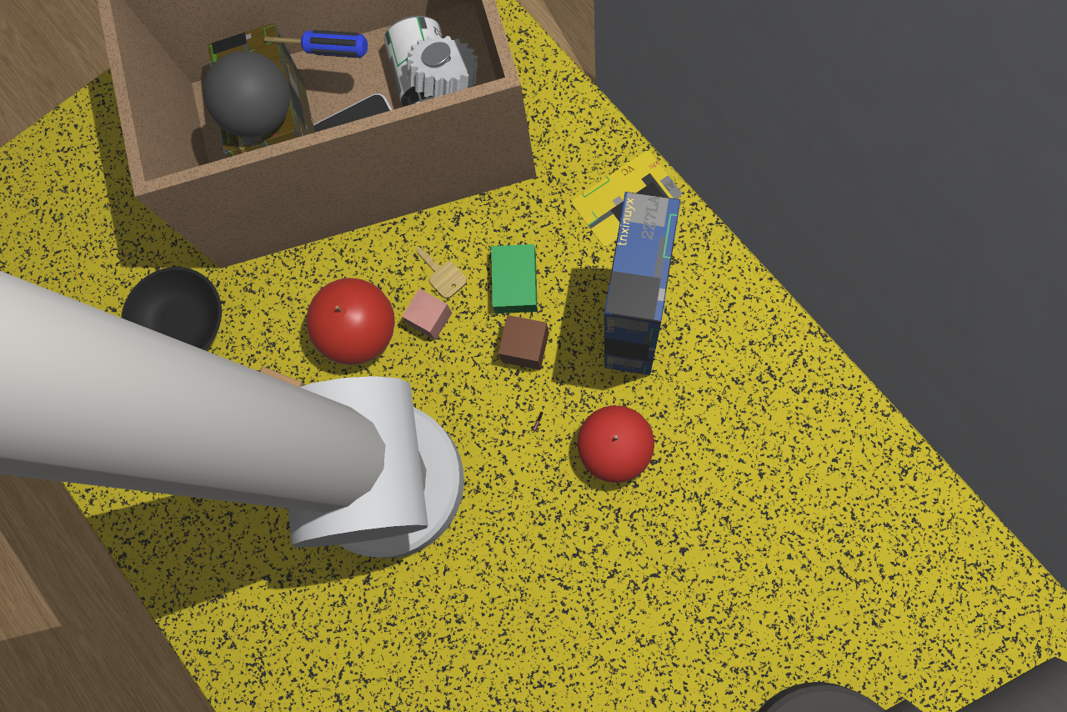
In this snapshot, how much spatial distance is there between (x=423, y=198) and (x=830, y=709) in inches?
21.09

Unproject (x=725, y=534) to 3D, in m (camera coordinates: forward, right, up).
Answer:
(0.813, 0.159, -0.148)

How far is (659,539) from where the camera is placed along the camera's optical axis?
816mm

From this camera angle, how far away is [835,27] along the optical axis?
1.03 metres

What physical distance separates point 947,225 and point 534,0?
40.27 inches

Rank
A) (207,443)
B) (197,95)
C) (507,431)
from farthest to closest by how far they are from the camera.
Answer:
(197,95)
(507,431)
(207,443)

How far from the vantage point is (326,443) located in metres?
0.59

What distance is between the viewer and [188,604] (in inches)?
32.75

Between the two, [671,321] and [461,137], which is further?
[671,321]

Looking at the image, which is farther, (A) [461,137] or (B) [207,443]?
(A) [461,137]

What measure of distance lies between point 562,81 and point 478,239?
0.564ft

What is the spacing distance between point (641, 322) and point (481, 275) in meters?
0.23

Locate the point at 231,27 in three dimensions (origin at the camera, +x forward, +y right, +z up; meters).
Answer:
(0.879, -0.270, 0.294)

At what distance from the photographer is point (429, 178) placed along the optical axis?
2.754 ft

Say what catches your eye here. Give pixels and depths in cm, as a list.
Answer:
- block (514, 278): 85.4 cm
- gear (443, 73): 83.0 cm

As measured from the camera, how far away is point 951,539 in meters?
0.80

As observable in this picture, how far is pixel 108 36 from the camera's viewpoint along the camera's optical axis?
768mm

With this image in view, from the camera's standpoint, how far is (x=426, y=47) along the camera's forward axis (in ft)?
2.75
